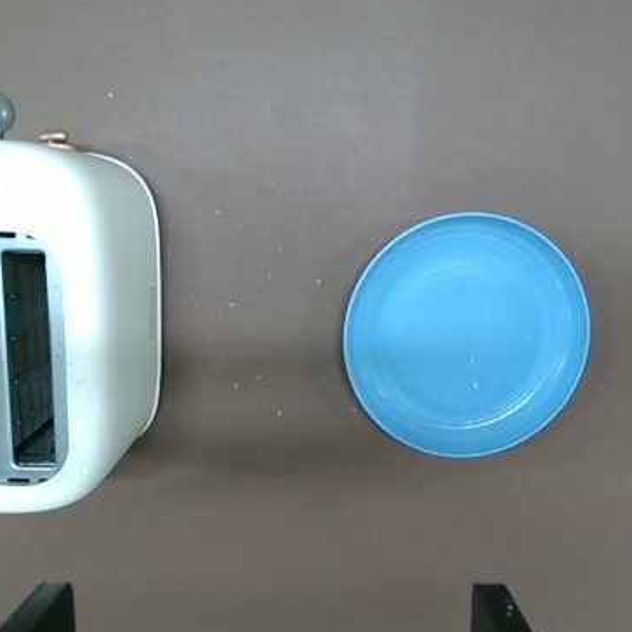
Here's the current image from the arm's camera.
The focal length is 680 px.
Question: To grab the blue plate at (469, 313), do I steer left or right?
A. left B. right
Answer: B

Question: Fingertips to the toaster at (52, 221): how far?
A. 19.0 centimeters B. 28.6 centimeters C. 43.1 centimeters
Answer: B

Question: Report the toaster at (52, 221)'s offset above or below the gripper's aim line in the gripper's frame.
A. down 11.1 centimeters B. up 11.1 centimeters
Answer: B

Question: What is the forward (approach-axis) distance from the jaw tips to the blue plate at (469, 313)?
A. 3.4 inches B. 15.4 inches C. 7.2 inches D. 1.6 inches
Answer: B

